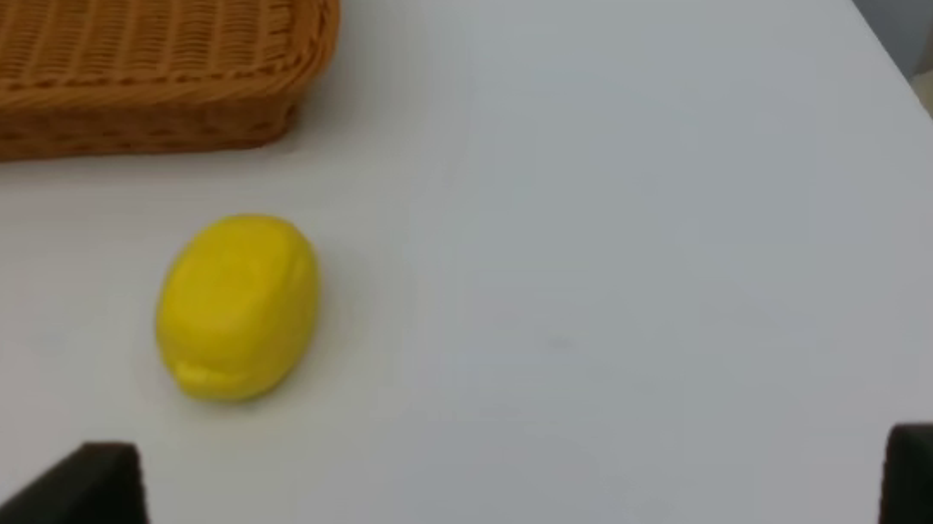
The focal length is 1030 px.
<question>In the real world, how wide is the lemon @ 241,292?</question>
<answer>About 65 millimeters.</answer>
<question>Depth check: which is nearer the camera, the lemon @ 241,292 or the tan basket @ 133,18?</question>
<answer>The lemon is in front.</answer>
